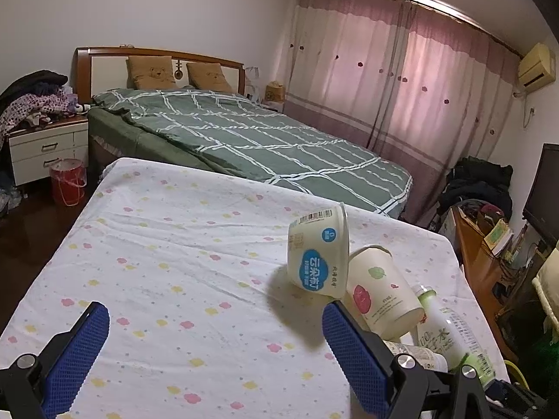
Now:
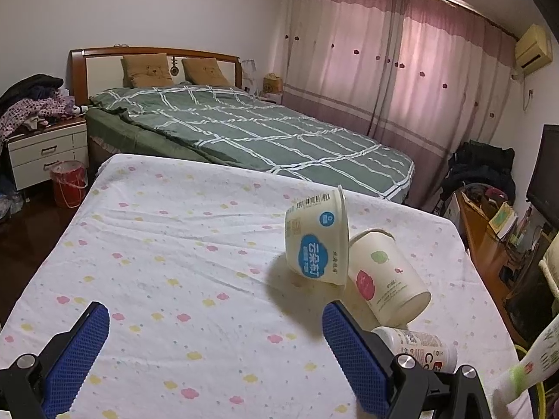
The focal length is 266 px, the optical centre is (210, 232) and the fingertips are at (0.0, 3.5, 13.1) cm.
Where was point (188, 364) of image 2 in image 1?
[190, 370]
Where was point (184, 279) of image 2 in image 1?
[188, 286]
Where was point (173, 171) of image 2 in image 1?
[177, 178]
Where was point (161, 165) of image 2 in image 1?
[166, 172]
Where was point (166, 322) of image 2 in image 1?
[170, 328]
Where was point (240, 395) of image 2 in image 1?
[240, 401]
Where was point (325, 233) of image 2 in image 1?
[326, 248]
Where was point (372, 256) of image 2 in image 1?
[369, 271]
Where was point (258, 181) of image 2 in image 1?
[260, 192]
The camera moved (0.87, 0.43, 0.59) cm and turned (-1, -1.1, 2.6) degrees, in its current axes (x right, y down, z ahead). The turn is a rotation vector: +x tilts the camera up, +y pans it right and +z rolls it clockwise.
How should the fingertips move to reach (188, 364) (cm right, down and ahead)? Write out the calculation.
In image 1: (190, 370)
Lens distortion: too large to triangulate
Estimated depth ~ 16.1 cm
Right of the camera ~ -1.5 cm
Down from the camera ~ 8.8 cm
Offset = (right, down, depth) - fingertips = (-1.5, 8.8, 16.1) - (0.0, 3.5, 13.1) = (-1.5, 5.3, 3.0) cm
Would closing now pinch that exact spot? no
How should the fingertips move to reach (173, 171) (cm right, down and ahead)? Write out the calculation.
In image 1: (177, 178)
Lens distortion: small
With the camera's turn undone = (177, 178) rotated by (1, 1.1, -2.6) degrees = (180, 175)
Shift in x = 180 - 173 = 7 px, too small to triangulate
Estimated depth ~ 34.7 cm
Right of the camera ~ -5.1 cm
Down from the camera ~ -8.2 cm
Offset = (right, down, depth) - fingertips = (-5.1, -8.2, 34.7) - (0.0, 3.5, 13.1) = (-5.1, -11.7, 21.6) cm
Would closing now pinch that exact spot? no
